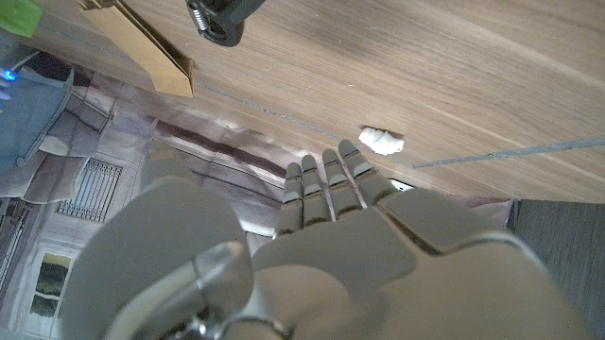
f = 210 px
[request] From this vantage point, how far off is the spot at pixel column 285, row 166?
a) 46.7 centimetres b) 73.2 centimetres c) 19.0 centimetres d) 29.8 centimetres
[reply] b)
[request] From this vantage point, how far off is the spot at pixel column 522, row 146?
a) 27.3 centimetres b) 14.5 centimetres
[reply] a)
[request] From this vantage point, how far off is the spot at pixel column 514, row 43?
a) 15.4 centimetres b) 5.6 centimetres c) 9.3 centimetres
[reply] a)
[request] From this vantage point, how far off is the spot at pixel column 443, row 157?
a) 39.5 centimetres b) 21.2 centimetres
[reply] a)
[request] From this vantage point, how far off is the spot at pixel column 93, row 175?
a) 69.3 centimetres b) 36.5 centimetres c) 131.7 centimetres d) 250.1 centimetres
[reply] a)
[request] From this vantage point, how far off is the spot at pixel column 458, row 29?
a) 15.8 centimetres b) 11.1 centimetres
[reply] a)
